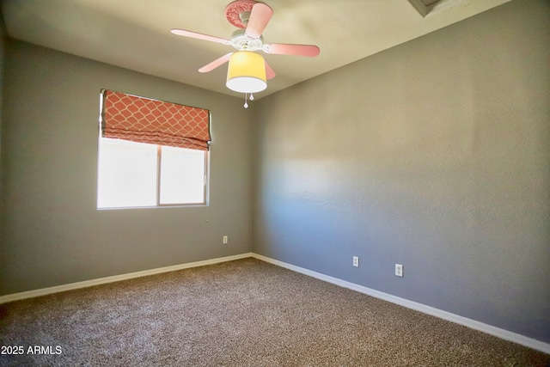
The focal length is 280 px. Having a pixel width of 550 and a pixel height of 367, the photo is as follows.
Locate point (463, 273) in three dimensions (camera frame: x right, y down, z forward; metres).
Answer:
(1.57, 0.75, 2.32)

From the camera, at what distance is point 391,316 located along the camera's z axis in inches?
96.2

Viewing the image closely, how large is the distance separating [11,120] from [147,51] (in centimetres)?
147

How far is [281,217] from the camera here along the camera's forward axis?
4.08 metres

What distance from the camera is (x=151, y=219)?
3.61 m

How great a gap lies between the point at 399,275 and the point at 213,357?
73.8 inches

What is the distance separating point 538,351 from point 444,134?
171 cm

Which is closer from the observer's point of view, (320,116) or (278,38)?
(278,38)

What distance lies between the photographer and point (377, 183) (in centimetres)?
293

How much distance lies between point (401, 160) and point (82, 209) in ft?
11.3

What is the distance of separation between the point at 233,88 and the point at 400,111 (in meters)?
1.66

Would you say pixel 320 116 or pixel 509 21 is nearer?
pixel 509 21

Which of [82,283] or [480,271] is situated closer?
[480,271]

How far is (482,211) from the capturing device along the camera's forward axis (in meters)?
2.23

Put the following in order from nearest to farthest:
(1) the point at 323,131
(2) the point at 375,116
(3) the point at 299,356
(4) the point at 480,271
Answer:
1. (3) the point at 299,356
2. (4) the point at 480,271
3. (2) the point at 375,116
4. (1) the point at 323,131

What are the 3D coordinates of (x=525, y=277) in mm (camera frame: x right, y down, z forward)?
(1821, 681, 2027)

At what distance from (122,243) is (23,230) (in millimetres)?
925

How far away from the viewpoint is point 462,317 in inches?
90.9

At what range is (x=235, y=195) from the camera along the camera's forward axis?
4410 millimetres

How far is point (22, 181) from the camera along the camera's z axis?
2771mm

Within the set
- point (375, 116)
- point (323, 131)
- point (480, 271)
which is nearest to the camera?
point (480, 271)

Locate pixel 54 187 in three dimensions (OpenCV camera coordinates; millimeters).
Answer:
(-2322, 45, 2938)

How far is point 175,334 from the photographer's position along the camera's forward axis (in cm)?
212
